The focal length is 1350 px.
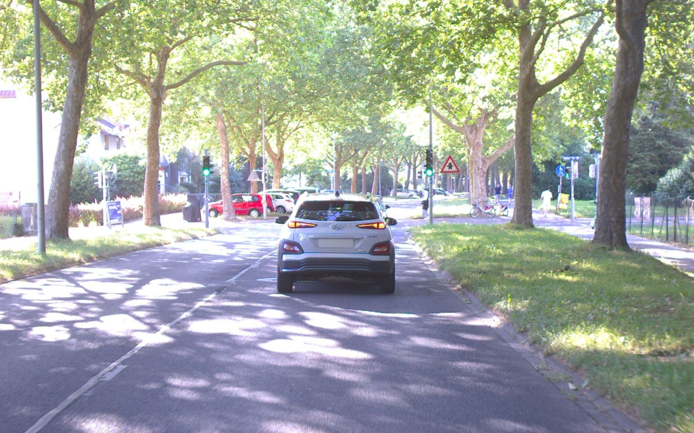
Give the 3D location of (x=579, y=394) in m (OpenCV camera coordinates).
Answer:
(1.80, 1.37, 10.43)

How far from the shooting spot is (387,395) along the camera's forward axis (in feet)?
33.7

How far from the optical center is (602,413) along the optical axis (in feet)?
31.4

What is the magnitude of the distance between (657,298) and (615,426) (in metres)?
8.42

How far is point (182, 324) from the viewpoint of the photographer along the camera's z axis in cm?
1570

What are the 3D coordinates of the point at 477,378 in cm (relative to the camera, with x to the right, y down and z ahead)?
(110, 135, 1137)

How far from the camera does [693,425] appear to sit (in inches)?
324

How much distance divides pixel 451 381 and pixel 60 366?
348 cm

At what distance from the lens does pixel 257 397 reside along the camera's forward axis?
10.1 metres

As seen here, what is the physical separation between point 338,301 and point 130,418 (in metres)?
10.2

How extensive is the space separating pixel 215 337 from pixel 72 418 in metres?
5.16

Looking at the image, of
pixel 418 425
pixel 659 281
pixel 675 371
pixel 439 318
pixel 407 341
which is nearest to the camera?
pixel 418 425

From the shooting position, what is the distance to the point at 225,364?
11988mm

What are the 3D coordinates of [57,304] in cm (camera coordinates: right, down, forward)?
(-390, 118, 1820)

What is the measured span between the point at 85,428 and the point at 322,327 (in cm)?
694

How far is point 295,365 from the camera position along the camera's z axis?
39.6 ft

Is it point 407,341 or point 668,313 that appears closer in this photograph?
point 407,341

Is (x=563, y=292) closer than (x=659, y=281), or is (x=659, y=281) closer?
(x=563, y=292)

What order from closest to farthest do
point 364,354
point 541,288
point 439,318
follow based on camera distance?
point 364,354, point 439,318, point 541,288

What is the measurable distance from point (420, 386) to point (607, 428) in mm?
2267

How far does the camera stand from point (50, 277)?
24104mm

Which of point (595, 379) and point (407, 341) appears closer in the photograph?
point (595, 379)

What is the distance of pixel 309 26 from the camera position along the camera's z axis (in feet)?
167
